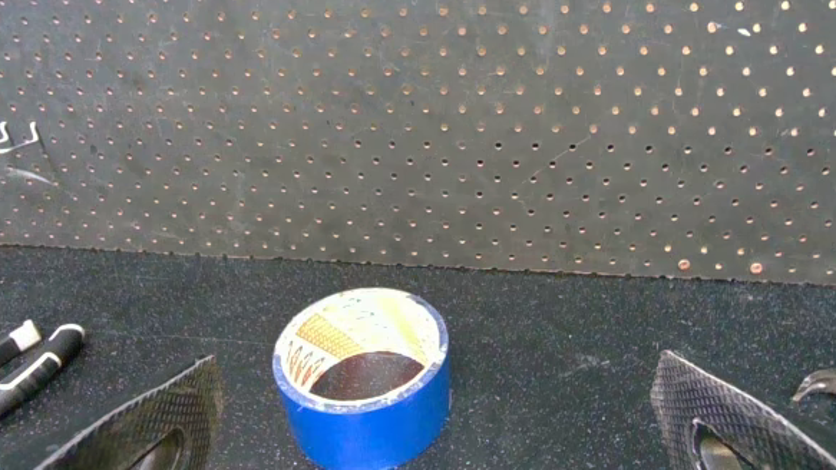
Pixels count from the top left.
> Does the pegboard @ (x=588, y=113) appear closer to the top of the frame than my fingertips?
Yes.
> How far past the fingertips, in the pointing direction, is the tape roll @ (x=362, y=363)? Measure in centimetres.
Looks like 14.5 centimetres.
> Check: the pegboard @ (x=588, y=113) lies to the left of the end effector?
no
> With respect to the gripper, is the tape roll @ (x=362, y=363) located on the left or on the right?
Left.
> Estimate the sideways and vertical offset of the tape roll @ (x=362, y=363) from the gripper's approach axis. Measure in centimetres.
You'd move 5.1 centimetres to the left and 15.0 centimetres down.
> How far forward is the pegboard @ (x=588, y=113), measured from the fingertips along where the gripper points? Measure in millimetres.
240 millimetres.
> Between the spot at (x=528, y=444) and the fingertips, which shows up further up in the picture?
The fingertips are further up in the picture.
